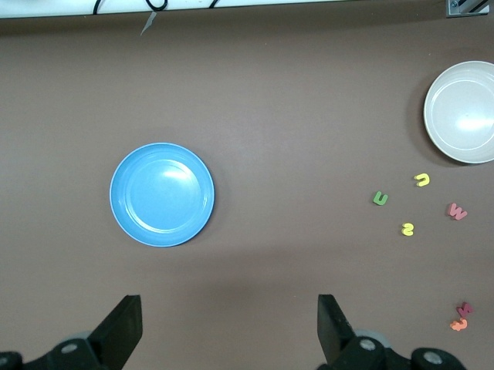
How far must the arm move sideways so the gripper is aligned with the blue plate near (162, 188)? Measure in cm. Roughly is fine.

Looks like 16 cm left.

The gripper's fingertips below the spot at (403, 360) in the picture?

No.

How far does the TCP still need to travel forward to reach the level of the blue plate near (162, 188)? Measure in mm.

Looks like 419 mm.

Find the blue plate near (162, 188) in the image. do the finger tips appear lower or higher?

The finger tips are lower in the image.

